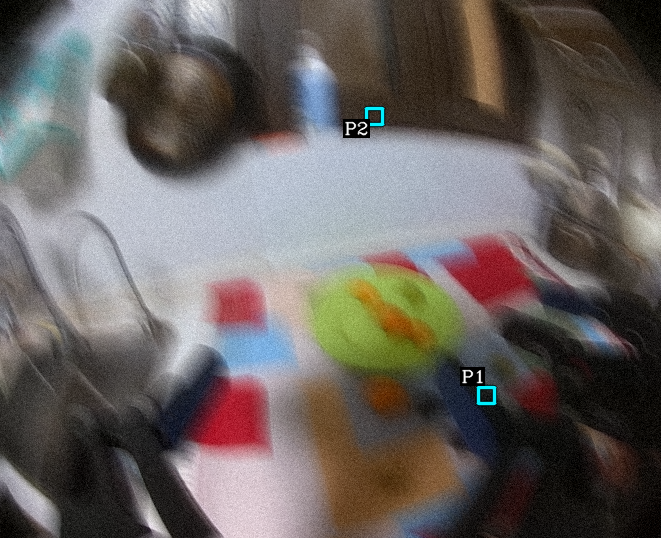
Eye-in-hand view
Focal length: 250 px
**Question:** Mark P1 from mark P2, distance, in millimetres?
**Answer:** 486

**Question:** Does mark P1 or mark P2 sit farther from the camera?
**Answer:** mark P2

